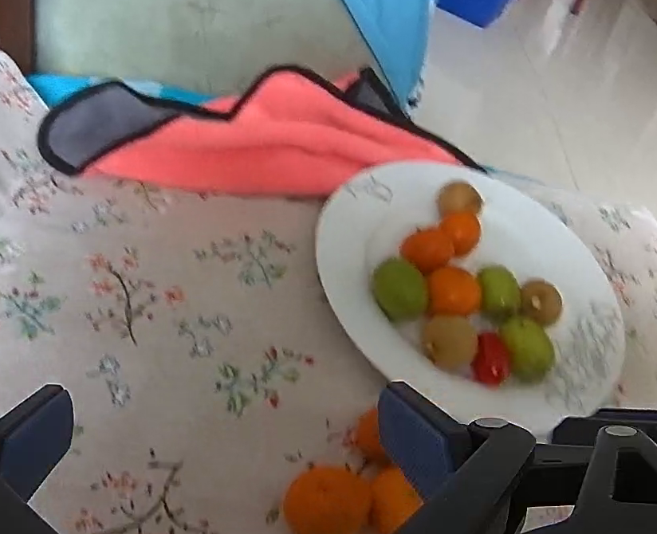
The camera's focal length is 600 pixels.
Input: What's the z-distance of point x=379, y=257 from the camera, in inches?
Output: 13.7 inches
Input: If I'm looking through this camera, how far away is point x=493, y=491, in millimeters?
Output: 82 millimeters
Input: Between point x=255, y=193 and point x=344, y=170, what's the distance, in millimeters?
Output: 61 millimeters
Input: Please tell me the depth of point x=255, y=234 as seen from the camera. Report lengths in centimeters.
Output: 34.9 centimeters
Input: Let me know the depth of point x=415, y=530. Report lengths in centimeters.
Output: 7.0 centimeters
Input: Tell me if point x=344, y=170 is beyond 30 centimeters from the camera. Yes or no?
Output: Yes
